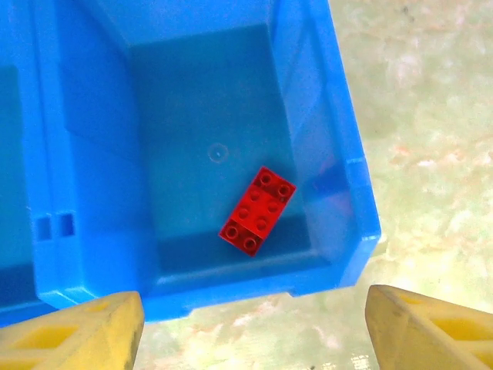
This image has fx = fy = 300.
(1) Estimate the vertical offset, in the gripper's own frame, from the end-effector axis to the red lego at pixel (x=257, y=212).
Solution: 1.7 inches down.
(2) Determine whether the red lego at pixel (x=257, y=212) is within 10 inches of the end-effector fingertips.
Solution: Yes.
